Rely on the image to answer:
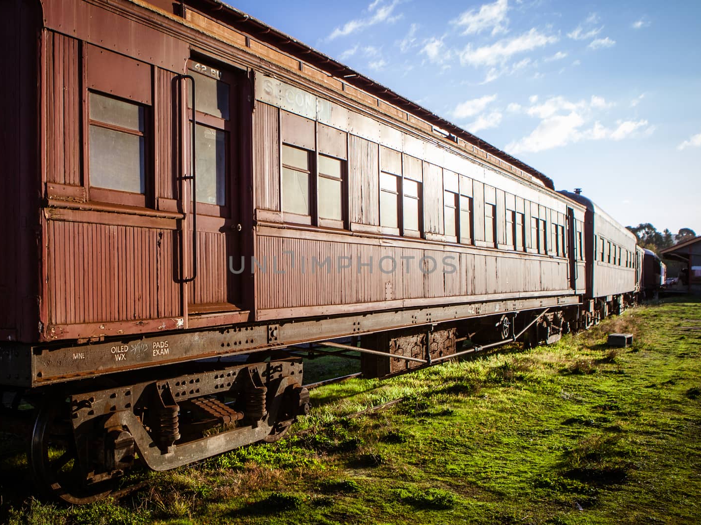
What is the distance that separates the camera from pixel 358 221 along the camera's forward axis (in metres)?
6.17

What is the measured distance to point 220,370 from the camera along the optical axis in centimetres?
452

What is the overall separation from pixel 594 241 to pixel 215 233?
15955mm

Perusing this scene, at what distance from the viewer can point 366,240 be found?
6.23 m

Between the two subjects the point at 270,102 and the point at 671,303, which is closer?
the point at 270,102

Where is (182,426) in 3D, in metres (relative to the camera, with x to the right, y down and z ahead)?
(-1.40, 1.37, 4.37)

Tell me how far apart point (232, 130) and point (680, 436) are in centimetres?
558

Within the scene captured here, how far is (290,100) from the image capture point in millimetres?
5209

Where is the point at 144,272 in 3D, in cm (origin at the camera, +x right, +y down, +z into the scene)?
(-150, 7, 381)

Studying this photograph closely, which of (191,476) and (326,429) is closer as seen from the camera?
(191,476)

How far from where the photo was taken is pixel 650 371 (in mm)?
9483

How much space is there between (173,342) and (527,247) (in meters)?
9.30

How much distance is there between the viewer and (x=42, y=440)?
11.7ft

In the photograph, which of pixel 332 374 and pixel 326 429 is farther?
pixel 332 374

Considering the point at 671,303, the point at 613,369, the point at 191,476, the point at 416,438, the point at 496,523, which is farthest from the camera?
the point at 671,303

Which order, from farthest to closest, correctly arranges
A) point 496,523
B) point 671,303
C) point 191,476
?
point 671,303 > point 191,476 > point 496,523

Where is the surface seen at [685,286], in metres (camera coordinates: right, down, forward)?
(30.70, 2.16, 48.86)

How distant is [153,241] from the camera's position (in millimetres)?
3876

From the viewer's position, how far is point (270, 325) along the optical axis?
490 cm

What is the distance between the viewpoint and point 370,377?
23.5ft

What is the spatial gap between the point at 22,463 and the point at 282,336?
2688 millimetres

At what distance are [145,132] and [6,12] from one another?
3.65 ft

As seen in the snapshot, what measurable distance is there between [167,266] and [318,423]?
9.66 ft
